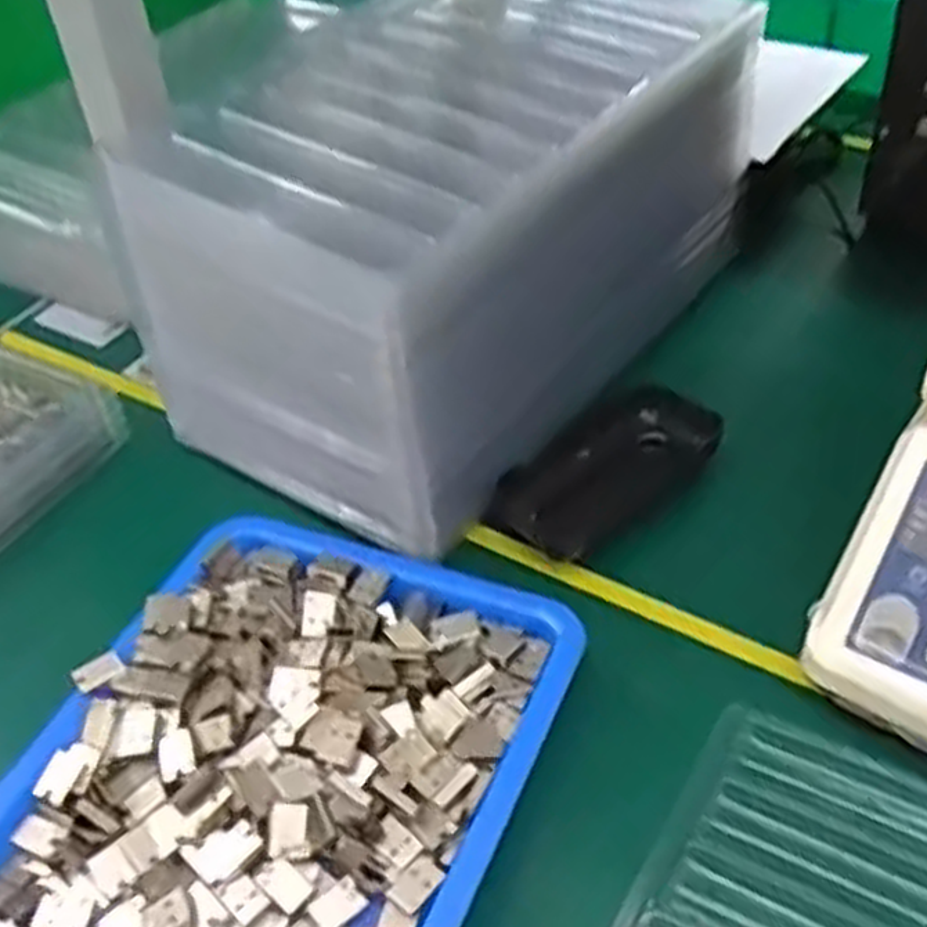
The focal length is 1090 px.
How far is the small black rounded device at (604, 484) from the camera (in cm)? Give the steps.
Edge pixels: (521, 541), (695, 402)
Actual size ≈ 10.2 cm
Size in pixels = √((695 − 521)² + (541 − 402)²) = 223 px
Distance from the camera = focal length × actual size ÷ size in pixels = 1090 × 10.2 ÷ 223 = 49.9 cm
